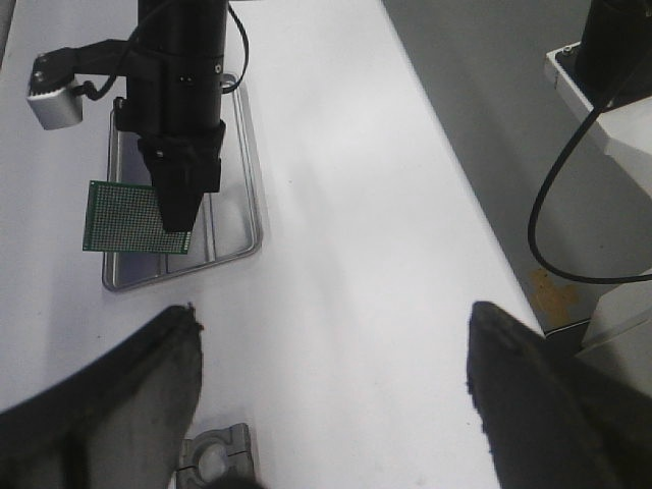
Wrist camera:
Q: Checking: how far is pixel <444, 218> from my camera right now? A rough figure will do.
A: Looks like 415 mm.
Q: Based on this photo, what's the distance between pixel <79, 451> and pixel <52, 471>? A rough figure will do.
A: I'd say 5 mm.
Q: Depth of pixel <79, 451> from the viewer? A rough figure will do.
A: Somewhere near 68 mm.
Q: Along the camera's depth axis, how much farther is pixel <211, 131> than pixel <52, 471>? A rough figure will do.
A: Pixel <211, 131> is 293 mm farther back.
